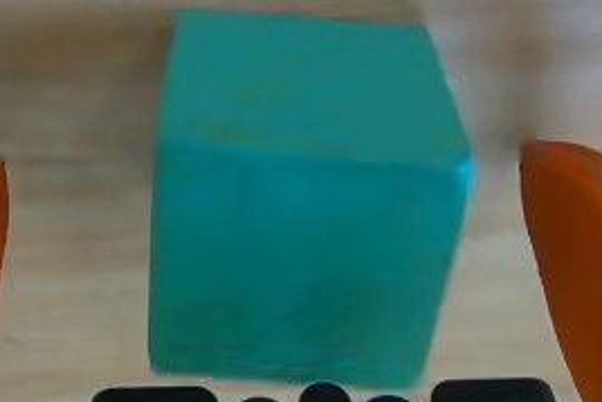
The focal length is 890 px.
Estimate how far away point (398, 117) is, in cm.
11.6
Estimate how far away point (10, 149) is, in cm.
15.7
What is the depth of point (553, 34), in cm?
14.1
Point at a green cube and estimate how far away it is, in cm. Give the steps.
Pixel: (315, 160)
Edge pixels: (156, 189), (463, 211)
Apparent size = √((463 - 156)² + (211 - 189)²) = 308 px
True size ≈ 3.8 cm
Depth = focal length · true size / apparent size = 890 · 3.8 / 308 = 11.0 cm
